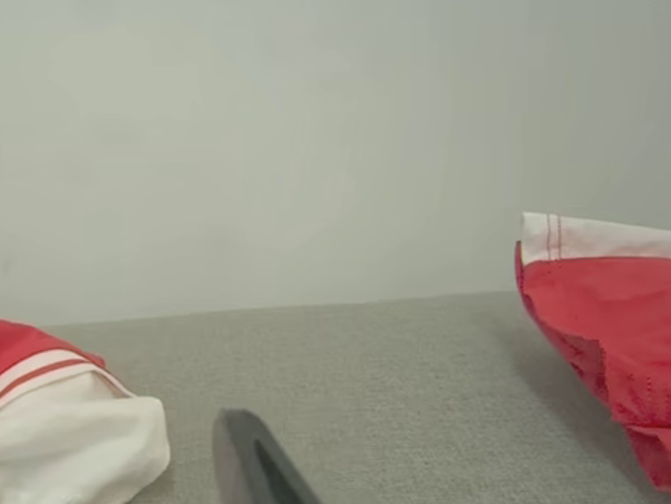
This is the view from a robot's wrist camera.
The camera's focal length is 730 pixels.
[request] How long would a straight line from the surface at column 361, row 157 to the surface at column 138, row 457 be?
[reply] I get 385 mm.
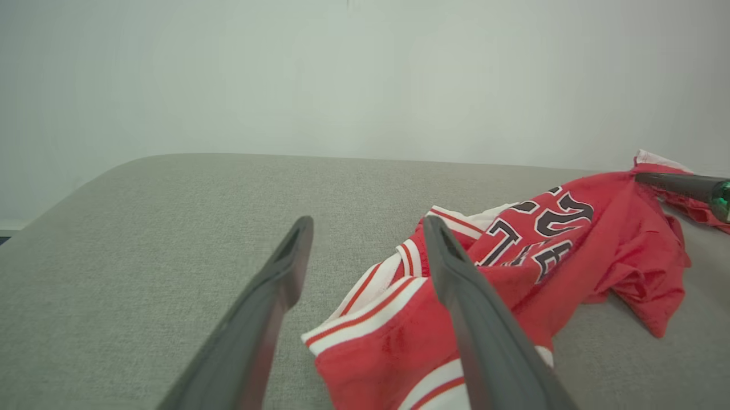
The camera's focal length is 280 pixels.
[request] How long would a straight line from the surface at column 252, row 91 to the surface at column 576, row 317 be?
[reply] I get 591 mm.
